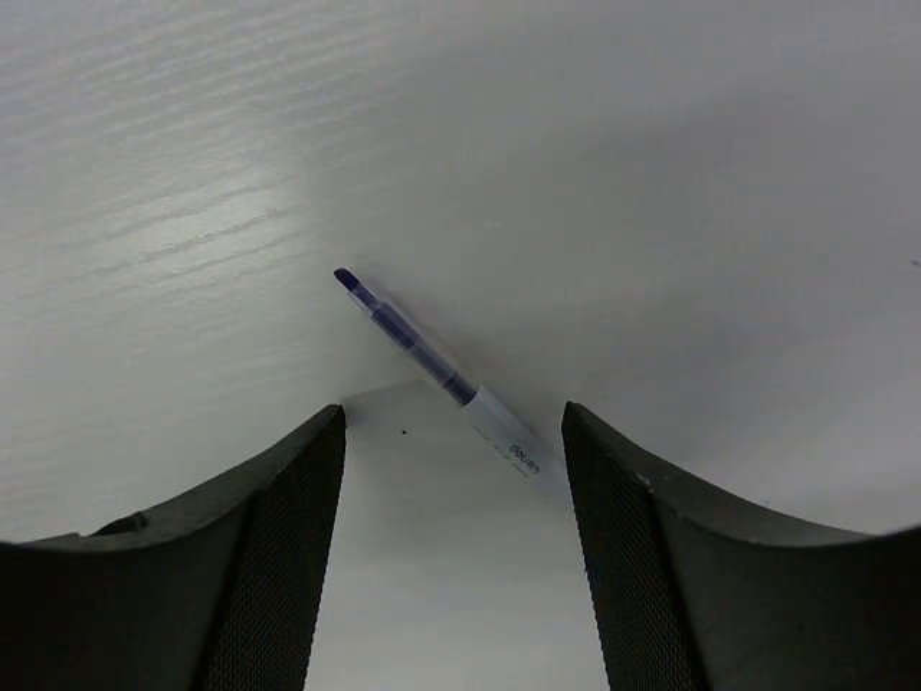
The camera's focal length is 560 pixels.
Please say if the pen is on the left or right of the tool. Right
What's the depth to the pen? Roughly 15.4cm
